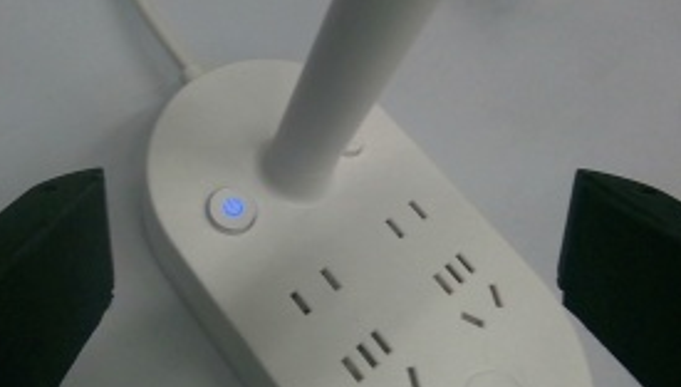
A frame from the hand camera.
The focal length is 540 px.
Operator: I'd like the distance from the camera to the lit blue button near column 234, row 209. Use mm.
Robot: 168 mm
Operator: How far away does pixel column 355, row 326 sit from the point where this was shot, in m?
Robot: 0.167 m
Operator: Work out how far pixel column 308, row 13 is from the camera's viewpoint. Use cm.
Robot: 26.7 cm
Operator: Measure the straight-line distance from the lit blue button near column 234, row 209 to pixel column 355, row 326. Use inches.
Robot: 2.0 in
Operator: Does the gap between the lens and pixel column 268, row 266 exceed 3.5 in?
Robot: yes
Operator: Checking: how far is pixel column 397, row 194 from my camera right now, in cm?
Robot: 19.5 cm
